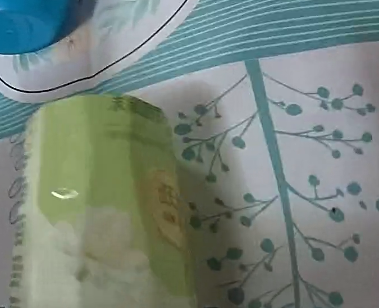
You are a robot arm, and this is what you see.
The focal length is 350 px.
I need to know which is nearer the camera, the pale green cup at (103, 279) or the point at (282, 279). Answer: pale green cup at (103, 279)
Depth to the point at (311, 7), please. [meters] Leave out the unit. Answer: 0.141
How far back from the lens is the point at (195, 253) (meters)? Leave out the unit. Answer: 0.132
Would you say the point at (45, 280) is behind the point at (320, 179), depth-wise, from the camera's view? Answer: No.
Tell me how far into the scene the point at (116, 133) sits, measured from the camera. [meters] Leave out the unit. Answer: 0.101
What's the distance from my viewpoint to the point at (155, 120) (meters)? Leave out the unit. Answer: 0.112
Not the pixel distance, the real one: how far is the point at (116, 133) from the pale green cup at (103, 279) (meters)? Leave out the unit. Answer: 0.043
